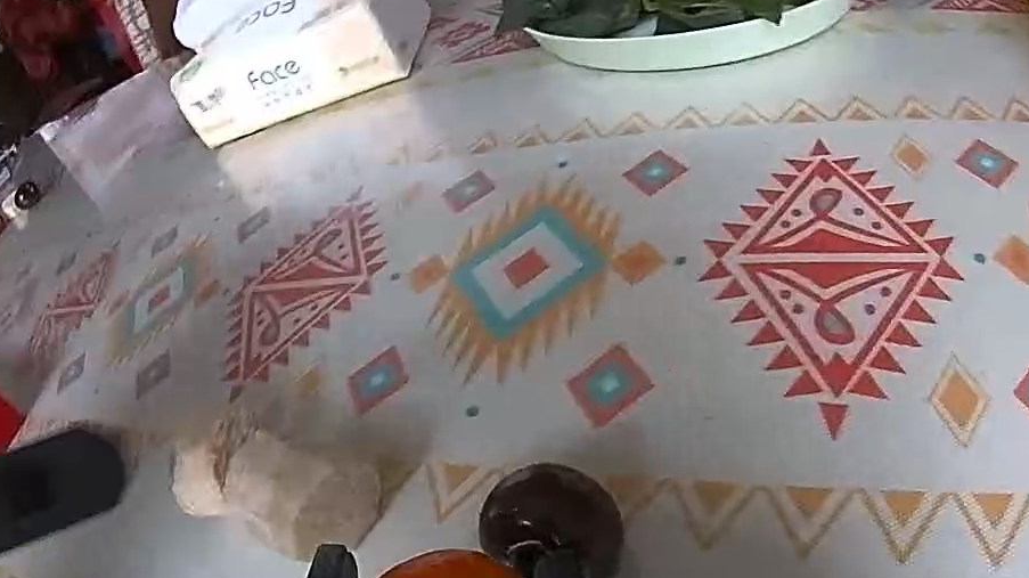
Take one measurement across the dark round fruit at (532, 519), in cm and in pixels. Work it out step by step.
Real span ≈ 3.0 cm
Opposite edges: (479, 511), (624, 533)
Apparent span = sqrt((624 - 479)^2 + (533 - 511)^2) = 147 px
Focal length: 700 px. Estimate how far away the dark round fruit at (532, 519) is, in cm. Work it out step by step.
Depth = focal length * real span / apparent span = 700 * 3.0 / 147 = 14.3 cm
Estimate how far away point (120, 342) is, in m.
0.30
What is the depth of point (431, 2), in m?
0.43
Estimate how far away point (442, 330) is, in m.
0.21
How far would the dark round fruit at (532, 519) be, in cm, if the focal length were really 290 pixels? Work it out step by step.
Depth = focal length * real span / apparent span = 290 * 3.0 / 147 = 5.9 cm
